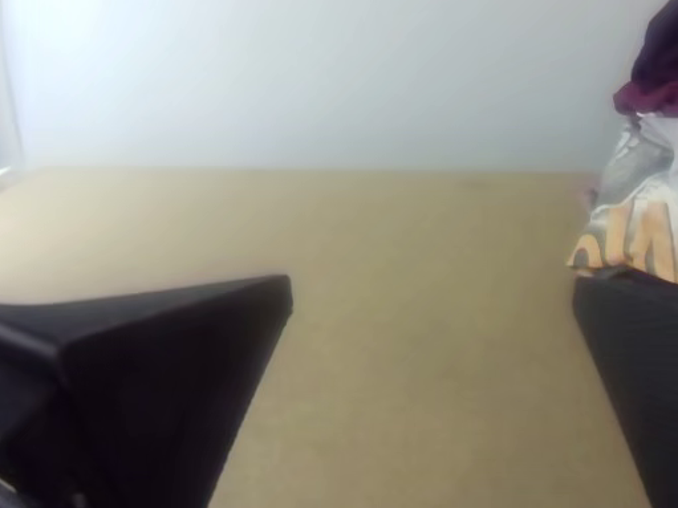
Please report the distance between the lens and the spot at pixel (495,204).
452 mm.
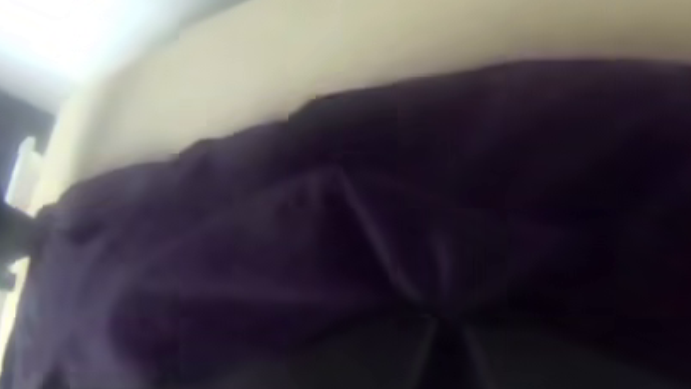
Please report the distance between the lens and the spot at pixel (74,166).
572 mm.
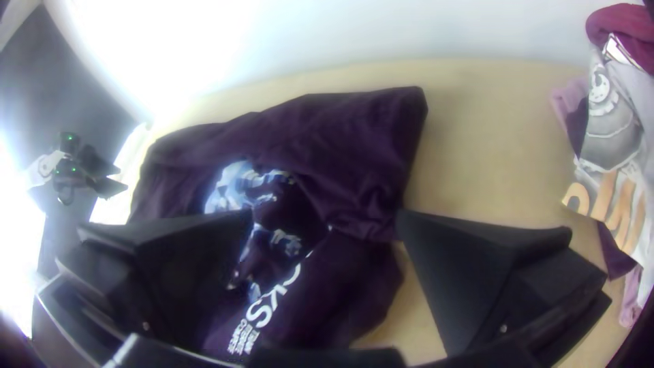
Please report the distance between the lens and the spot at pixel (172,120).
582 mm.
